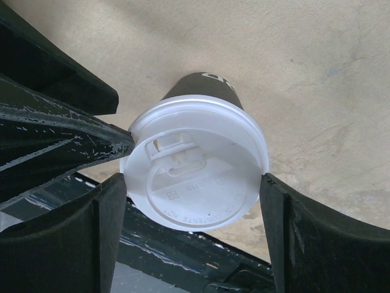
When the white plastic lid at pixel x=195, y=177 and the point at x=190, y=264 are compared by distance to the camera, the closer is the white plastic lid at pixel x=195, y=177.
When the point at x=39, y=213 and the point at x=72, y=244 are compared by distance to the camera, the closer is the point at x=72, y=244.
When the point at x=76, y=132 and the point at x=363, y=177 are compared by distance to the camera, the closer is the point at x=76, y=132.
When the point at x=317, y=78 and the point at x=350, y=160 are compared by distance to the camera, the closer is the point at x=317, y=78.
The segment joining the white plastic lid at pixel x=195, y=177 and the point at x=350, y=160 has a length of 0.20 m.
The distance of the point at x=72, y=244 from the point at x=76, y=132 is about 0.05 m.
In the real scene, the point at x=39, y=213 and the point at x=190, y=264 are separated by 0.21 m, point to point.
